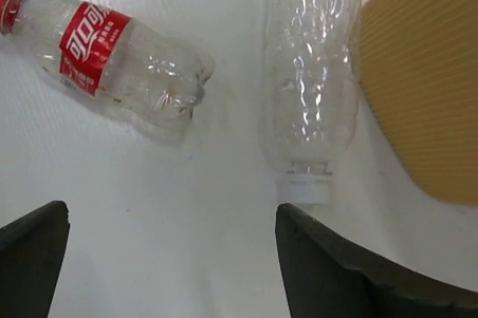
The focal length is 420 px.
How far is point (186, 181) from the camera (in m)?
0.318
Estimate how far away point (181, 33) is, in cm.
32.4
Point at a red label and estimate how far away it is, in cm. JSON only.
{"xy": [90, 37], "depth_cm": 25.6}
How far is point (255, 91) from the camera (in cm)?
33.0
